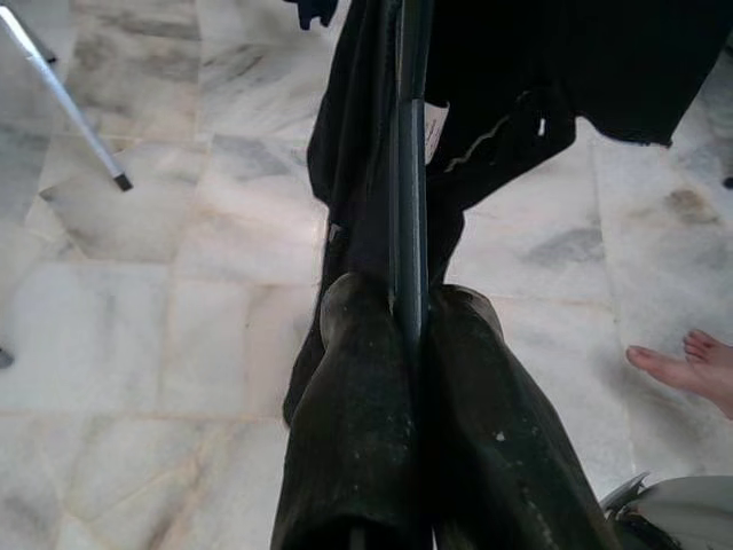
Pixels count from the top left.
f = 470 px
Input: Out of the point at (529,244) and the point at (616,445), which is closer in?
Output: The point at (616,445)
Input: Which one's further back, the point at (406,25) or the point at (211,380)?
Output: The point at (211,380)
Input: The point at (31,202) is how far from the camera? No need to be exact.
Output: ~90 centimetres
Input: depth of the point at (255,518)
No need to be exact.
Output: ~72 centimetres
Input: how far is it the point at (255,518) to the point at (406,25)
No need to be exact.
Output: ~78 centimetres
